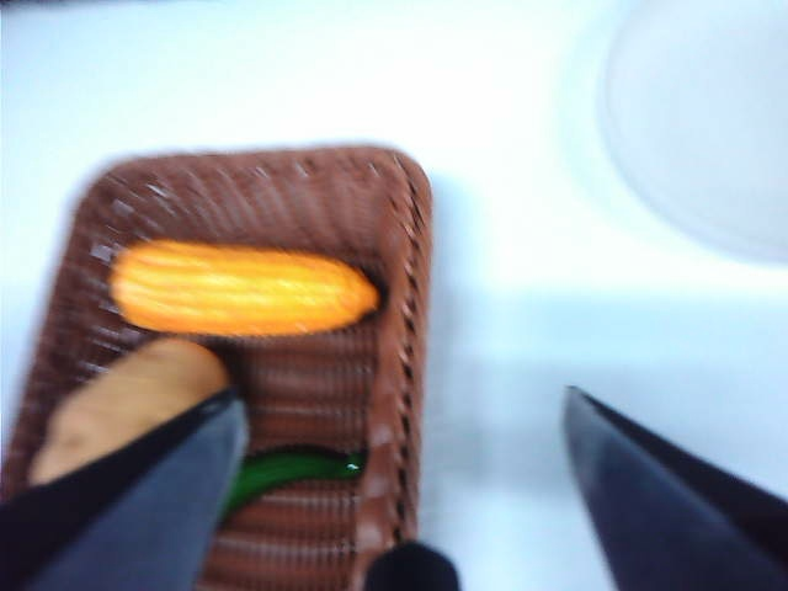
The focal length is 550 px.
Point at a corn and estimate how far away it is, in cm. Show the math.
Pixel: (240, 289)
Endpoints: (240, 337), (248, 248)
Size in pixels = sqrt((248 - 240)^2 + (337 - 248)^2) = 89 px
Real size ≈ 4.5 cm
Distance from the camera = focal length * real size / size in pixels = 550 * 4.5 / 89 = 27.8 cm
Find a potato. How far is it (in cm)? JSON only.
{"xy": [129, 399], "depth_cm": 23.8}
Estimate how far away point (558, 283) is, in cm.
30.1
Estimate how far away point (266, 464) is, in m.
0.263
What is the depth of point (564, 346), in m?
0.288
